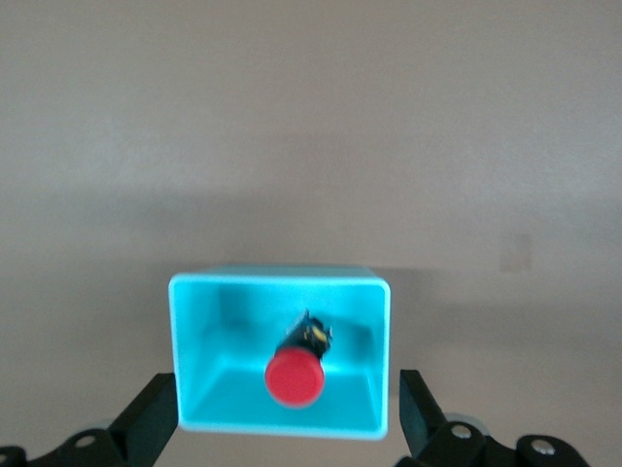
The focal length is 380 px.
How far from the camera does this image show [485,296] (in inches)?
11.73

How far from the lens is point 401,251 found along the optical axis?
0.299 meters

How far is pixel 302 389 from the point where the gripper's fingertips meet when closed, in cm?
8.2

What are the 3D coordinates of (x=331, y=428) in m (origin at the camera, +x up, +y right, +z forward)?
(-0.130, 0.012, 0.255)

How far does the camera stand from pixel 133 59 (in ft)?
0.976

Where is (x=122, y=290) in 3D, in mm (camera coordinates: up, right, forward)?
(-46, -165, 324)

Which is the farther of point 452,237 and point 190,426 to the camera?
point 452,237

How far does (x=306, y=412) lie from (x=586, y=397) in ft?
0.746

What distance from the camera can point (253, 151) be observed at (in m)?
0.299

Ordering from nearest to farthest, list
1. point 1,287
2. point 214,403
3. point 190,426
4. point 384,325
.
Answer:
1. point 384,325
2. point 190,426
3. point 214,403
4. point 1,287

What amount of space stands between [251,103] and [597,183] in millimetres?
269

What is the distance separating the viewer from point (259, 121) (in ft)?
0.968

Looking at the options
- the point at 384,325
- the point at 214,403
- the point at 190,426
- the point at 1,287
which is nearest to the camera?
the point at 384,325

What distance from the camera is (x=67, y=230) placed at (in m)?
0.321

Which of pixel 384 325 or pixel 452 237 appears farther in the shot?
pixel 452 237

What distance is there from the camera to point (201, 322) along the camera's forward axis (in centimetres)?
28.7

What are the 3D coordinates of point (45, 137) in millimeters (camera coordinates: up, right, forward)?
(84, -225, 312)

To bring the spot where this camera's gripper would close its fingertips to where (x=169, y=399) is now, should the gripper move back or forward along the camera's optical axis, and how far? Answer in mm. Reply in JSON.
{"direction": "back", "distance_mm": 21}

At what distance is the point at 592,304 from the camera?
29.1 cm

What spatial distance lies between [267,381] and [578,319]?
0.806 feet

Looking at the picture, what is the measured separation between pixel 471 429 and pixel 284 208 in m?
0.224

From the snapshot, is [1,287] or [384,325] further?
[1,287]

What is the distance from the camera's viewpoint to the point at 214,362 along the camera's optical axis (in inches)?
12.33

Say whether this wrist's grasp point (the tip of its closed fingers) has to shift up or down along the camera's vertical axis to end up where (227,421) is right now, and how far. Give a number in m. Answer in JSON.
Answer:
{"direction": "down", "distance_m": 0.067}

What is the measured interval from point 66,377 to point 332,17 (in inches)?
15.05

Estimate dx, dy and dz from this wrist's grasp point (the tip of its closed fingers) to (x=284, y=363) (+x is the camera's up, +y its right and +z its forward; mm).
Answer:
(-17, -8, 73)

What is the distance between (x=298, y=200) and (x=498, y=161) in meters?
0.155
